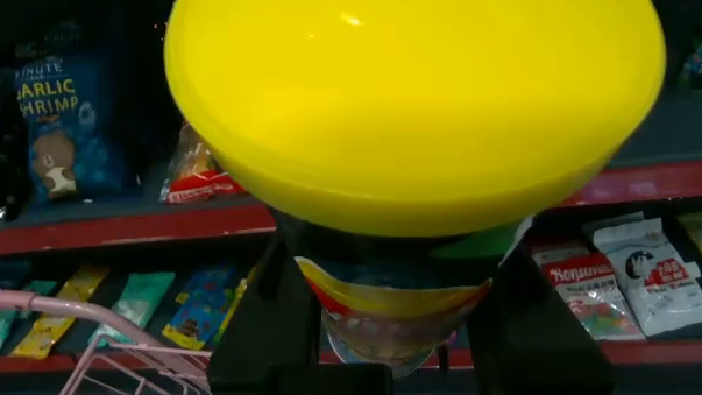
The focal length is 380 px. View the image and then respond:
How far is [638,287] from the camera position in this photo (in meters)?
0.713

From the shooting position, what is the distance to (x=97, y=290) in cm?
104.4

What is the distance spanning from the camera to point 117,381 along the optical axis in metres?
0.886

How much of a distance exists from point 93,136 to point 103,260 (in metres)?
0.647

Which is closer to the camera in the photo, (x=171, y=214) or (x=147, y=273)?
(x=171, y=214)

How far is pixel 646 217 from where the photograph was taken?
0.824 meters

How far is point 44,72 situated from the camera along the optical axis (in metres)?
0.625

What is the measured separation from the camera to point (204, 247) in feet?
3.441

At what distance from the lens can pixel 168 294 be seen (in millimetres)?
980

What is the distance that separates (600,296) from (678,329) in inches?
5.23

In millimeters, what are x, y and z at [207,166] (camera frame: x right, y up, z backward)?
(-206, 45, -551)

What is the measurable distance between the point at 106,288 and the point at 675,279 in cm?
133.5

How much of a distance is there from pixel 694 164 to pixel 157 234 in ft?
2.253

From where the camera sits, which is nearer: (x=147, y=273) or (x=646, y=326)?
(x=646, y=326)

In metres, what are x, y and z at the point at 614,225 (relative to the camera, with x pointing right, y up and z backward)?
(0.574, -0.061, -0.812)

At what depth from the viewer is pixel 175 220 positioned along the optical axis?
553 millimetres

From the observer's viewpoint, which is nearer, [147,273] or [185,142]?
[185,142]
